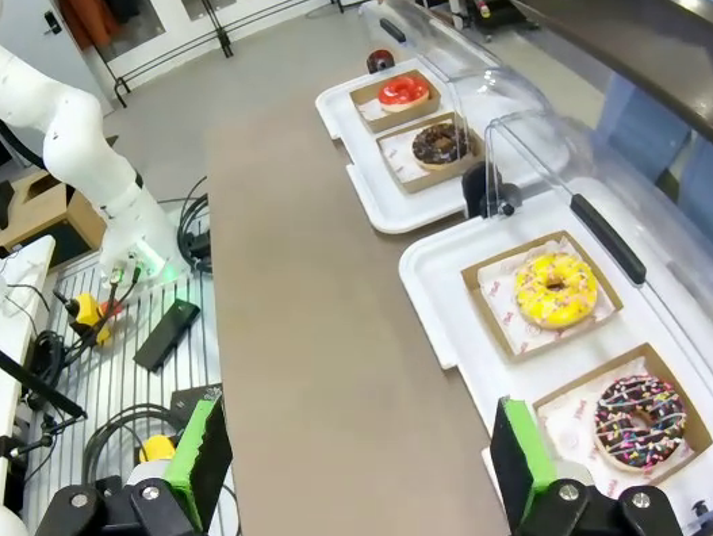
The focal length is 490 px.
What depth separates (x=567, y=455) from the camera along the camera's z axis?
421 mm

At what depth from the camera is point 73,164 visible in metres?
0.780

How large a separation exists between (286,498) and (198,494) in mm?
418

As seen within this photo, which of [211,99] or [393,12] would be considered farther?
[211,99]

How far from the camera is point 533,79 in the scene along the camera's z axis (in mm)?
2361

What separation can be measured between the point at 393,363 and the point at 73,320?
690 mm

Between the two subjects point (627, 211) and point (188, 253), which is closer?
point (627, 211)

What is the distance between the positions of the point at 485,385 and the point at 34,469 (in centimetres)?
83.0

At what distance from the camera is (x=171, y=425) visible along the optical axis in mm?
722

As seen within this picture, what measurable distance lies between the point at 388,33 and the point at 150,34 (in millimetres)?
3712

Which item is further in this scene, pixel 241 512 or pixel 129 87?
pixel 129 87

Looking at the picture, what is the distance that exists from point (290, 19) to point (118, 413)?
3.847 m

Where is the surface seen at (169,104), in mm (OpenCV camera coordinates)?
(-1364, -1201, 3297)

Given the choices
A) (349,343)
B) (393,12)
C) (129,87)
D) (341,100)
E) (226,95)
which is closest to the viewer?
(349,343)

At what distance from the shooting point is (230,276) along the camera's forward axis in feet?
2.347

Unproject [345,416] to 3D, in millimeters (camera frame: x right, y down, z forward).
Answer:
(-11, 161, 519)

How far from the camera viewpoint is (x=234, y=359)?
2.008 feet

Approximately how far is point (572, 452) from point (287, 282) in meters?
0.427

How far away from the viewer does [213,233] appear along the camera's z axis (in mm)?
797

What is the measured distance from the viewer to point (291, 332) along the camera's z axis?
61.6 cm

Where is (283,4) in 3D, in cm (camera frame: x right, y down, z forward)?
(-60.2, -222.4, 371.5)

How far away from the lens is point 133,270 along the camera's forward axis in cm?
94.3

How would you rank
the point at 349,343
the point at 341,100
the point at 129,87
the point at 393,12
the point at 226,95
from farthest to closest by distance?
the point at 129,87 > the point at 226,95 > the point at 341,100 > the point at 393,12 > the point at 349,343
